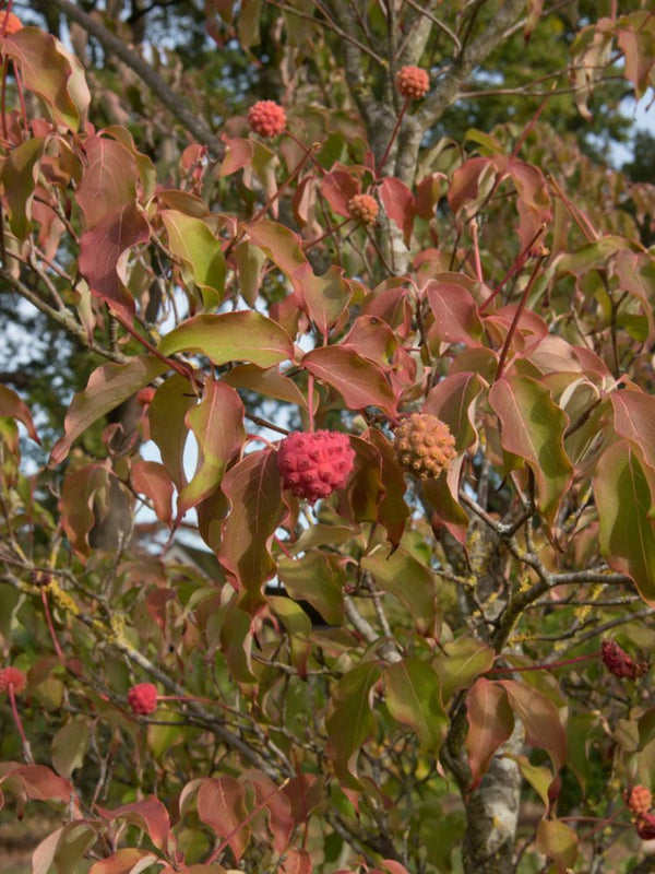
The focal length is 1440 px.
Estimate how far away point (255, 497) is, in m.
0.497
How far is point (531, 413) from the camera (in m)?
0.518
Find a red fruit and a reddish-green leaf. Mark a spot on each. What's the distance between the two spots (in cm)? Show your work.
Red fruit: pixel (314, 463), depth ≈ 48.4 cm
Reddish-green leaf: pixel (251, 523), depth ≈ 49.8 cm
Gap across the image ≈ 3.0 cm
Depth gap = 49.8 − 48.4 = 1.4 cm
Total distance = √(gap across the image² + depth gap²) = √(3.0² + 1.4²) = 3.3 cm
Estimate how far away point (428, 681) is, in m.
0.614
